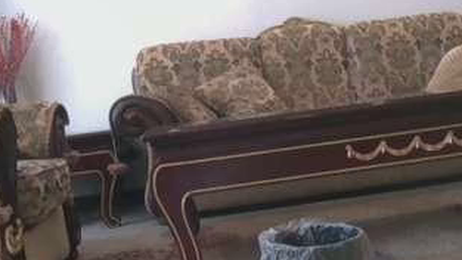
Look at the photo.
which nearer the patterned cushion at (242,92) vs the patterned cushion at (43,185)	patterned cushion at (43,185)
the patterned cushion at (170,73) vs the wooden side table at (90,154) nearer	wooden side table
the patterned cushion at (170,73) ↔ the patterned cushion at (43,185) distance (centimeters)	176.1
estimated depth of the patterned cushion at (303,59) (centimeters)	348.8
